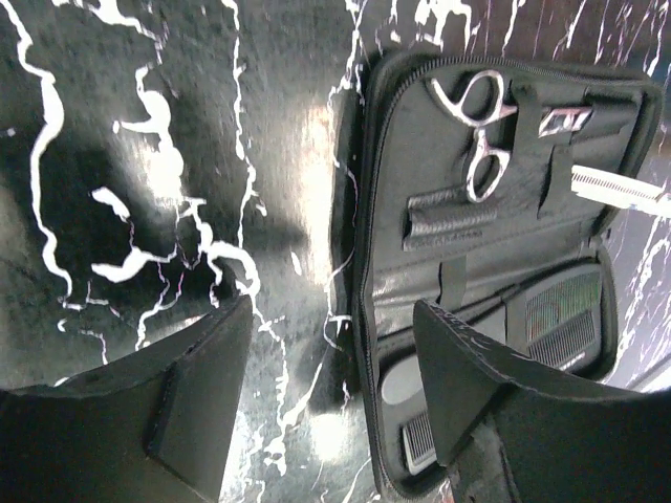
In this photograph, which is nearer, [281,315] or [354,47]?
[354,47]

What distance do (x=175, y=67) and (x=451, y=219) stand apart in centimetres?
13.0

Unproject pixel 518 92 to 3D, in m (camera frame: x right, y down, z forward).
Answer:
(0.082, -0.073, 0.182)

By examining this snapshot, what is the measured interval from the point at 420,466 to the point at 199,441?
149 mm

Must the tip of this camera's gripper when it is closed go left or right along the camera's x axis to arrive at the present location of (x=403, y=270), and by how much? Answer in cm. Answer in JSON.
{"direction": "right", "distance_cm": 3.3}

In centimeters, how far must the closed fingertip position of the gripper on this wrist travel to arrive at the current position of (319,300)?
2.9

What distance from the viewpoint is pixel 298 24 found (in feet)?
0.428

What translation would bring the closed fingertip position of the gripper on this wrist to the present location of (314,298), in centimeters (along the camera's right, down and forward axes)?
(-0.8, -0.1, 2.6)

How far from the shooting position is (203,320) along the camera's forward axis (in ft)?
0.380

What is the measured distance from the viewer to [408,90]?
151 millimetres

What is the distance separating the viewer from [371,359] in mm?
188

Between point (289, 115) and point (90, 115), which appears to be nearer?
point (90, 115)

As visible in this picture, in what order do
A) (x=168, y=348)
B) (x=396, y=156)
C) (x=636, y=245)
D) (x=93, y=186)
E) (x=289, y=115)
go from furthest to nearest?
(x=636, y=245) > (x=396, y=156) > (x=289, y=115) > (x=93, y=186) > (x=168, y=348)

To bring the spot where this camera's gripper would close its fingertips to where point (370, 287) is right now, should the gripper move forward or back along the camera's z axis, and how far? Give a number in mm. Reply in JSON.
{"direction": "forward", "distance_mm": 34}

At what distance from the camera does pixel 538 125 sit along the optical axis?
19.4 cm

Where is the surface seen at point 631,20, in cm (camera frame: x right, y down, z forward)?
(16.8, -13.4, 23.1)

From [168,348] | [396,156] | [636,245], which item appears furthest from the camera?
[636,245]

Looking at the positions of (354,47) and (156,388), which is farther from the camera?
(354,47)

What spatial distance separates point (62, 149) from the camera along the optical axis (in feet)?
0.355

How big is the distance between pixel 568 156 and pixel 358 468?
21.8 centimetres

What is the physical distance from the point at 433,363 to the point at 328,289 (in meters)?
0.067

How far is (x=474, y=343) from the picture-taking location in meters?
0.100

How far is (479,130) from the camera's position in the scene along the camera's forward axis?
6.95 inches

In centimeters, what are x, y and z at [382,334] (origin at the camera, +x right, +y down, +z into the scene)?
(2.1, 3.8, 19.5)

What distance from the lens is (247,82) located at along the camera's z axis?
12.8 cm

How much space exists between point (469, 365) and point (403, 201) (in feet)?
0.316

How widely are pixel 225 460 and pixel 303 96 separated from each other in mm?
118
